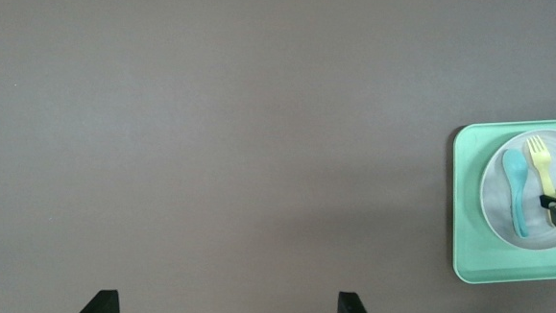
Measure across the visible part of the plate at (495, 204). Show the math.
Actual size ~ 18.1 cm
Opposite edges: (518, 135), (518, 247)
Apparent size = 247 - 135 = 112 px
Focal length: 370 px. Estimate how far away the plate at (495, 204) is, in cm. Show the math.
Depth = focal length * actual size / apparent size = 370 * 18.1 / 112 = 59.8 cm
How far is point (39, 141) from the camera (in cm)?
58.5
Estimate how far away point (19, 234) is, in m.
0.60
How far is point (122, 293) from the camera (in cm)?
61.1
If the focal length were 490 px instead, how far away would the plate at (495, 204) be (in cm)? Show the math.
Depth = focal length * actual size / apparent size = 490 * 18.1 / 112 = 79.2 cm
